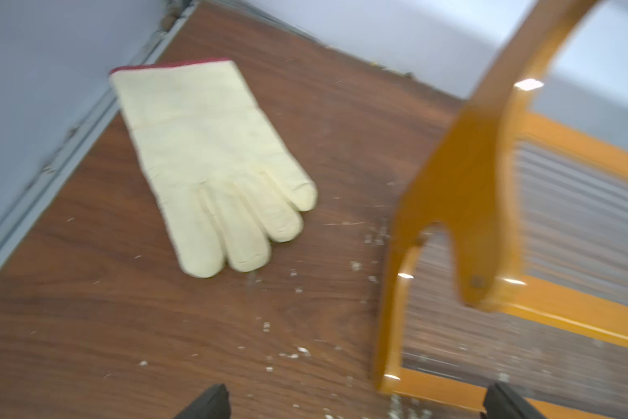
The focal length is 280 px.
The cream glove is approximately five inches in width.
